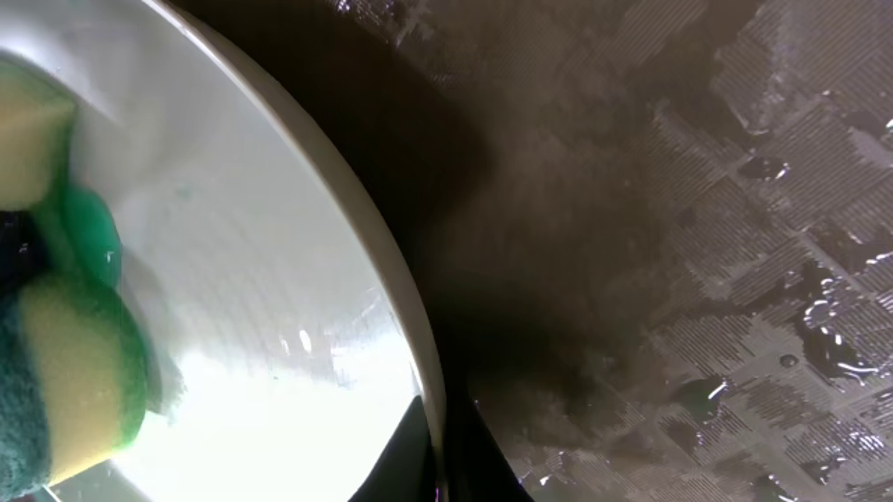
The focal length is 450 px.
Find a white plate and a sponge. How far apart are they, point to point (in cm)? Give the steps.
White plate: at (268, 287), depth ≈ 10.2 cm
Sponge: at (73, 353), depth ≈ 12.2 cm
Gap across the image ≈ 6.4 cm
Depth gap = 12.2 − 10.2 = 2.0 cm
Distance = √(gap across the image² + depth gap²) = √(6.4² + 2.0²) = 6.7 cm
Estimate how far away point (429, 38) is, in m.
0.071
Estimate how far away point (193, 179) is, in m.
0.099
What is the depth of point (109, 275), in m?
0.126
